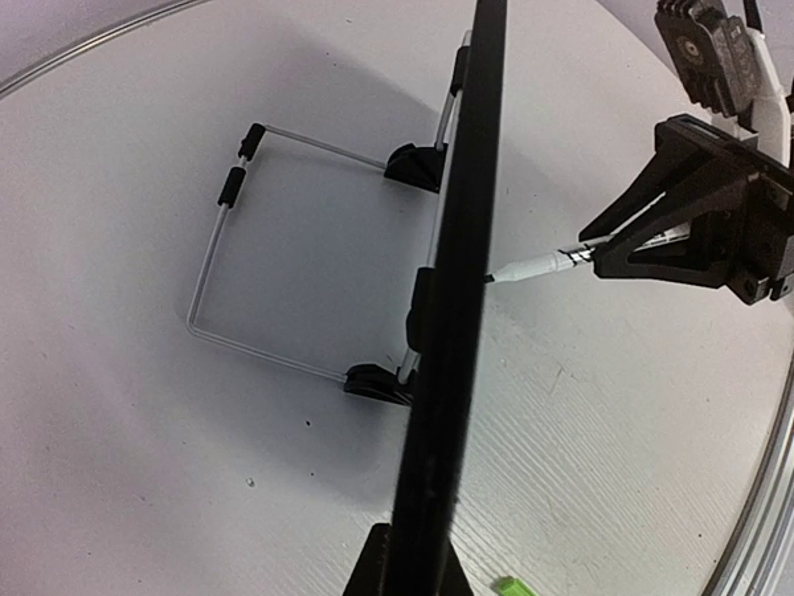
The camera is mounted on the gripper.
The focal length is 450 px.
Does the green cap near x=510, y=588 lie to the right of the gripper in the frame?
yep
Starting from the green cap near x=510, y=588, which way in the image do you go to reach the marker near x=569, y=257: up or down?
up
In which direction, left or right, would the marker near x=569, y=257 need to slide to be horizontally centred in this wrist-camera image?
left
